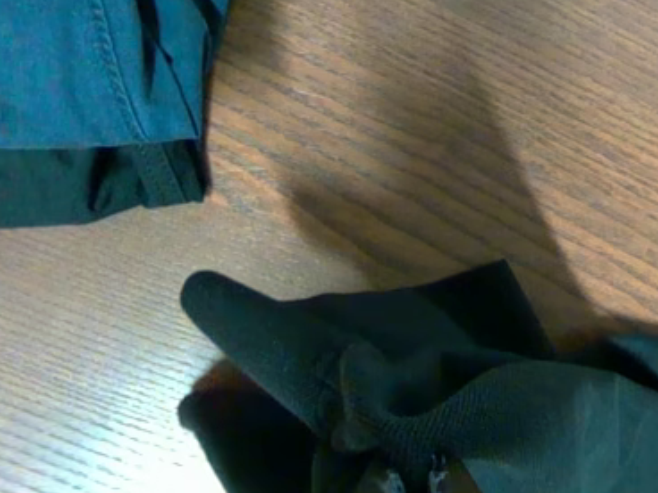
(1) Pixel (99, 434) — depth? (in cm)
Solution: approximately 29.3 cm
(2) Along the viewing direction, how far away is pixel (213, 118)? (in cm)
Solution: approximately 30.3 cm
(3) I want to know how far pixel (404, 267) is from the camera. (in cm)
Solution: approximately 30.0 cm
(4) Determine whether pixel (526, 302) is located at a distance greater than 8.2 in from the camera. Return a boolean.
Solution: true
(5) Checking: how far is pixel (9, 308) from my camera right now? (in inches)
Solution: approximately 11.7 in
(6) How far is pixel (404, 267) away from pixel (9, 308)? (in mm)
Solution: approximately 189 mm
